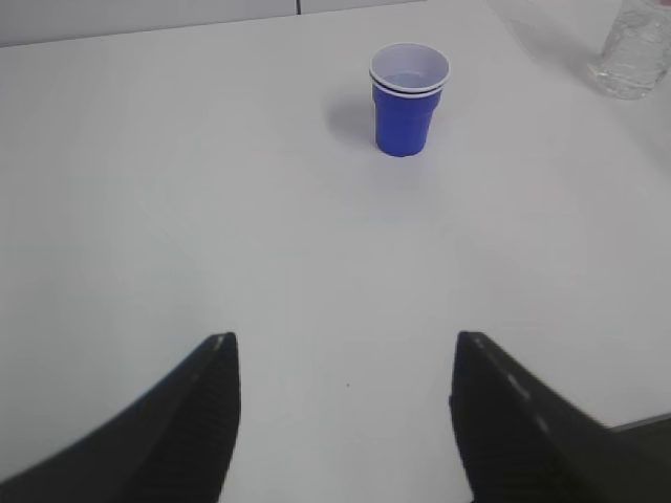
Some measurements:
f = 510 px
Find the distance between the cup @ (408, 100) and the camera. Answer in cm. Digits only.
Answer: 43.9
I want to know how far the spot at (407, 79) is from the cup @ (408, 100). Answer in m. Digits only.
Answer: 0.059
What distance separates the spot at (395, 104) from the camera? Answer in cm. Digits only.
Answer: 44.7
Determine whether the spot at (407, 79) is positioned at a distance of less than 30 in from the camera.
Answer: Yes.
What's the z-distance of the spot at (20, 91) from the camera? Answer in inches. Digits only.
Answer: 22.3
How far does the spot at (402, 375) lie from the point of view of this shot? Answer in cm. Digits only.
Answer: 36.4
